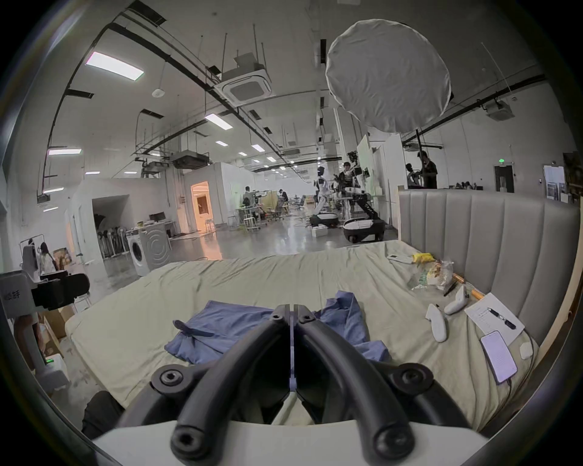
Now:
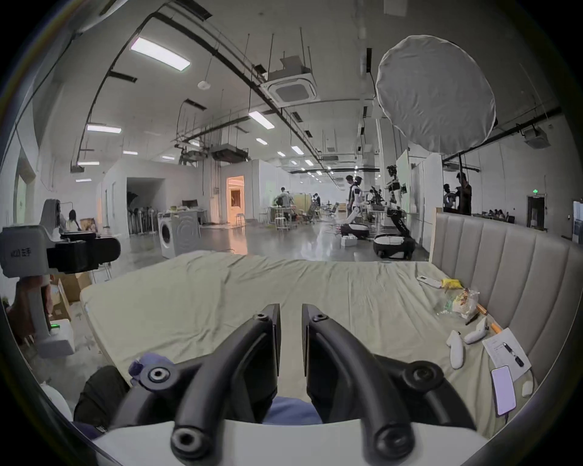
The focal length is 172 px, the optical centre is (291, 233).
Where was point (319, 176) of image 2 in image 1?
[283, 171]
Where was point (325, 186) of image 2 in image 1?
[290, 180]
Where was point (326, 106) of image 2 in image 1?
[283, 101]
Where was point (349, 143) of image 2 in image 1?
[309, 135]
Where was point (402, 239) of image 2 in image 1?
[371, 222]
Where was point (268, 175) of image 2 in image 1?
[232, 176]
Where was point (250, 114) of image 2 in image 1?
[207, 117]
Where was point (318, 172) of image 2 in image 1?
[281, 167]
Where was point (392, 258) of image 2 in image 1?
[363, 241]
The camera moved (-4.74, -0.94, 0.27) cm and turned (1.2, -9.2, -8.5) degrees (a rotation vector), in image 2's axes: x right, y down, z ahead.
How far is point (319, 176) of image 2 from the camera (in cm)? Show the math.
Same point in image 1: (283, 171)
Lens distortion: small
Corrected for the turn = (283, 171) rotated by (-1.2, 9.2, 8.5) degrees = (320, 176)
Shift in x = 320 − 319 = 1 px, too small to triangulate
Depth by eye ≈ 715.8 cm
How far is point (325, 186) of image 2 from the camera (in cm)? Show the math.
Same point in image 1: (290, 180)
Lens distortion: small
Corrected for the turn = (290, 180) rotated by (-1.2, 9.2, 8.5) degrees = (325, 186)
Shift in x = 325 − 325 = 0 px, too small to triangulate
Depth by eye ≈ 714.8 cm
